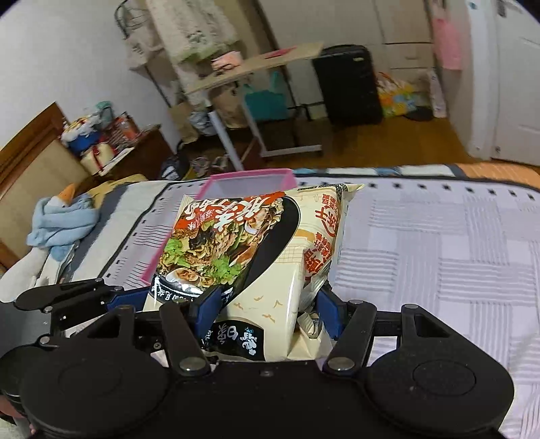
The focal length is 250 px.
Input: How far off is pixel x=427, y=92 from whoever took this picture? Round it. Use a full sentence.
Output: Pixel x=427, y=92 has a depth from the camera of 124 cm.
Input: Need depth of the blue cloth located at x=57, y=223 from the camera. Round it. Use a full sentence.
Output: From the lens, the blue cloth located at x=57, y=223 is about 75 cm away.
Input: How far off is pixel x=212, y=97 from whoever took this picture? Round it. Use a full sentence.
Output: The distance from the camera to pixel x=212, y=97 is 142 cm.
